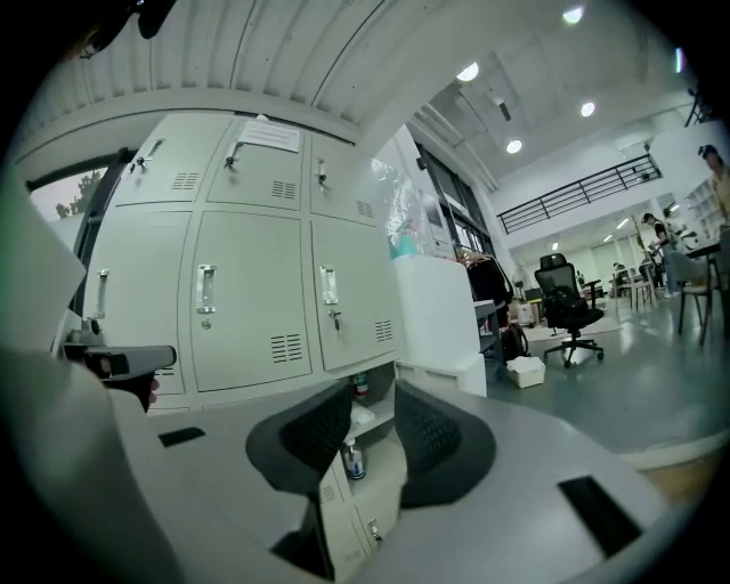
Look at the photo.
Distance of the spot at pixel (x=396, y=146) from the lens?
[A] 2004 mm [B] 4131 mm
A
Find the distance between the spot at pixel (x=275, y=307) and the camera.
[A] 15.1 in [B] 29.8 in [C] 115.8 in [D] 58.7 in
A
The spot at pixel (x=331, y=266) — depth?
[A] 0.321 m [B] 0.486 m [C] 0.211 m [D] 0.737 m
B
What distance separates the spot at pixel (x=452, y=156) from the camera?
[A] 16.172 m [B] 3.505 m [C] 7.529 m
B
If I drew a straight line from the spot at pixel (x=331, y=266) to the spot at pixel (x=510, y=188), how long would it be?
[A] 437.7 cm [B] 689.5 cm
B
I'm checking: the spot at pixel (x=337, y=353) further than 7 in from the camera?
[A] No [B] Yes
B
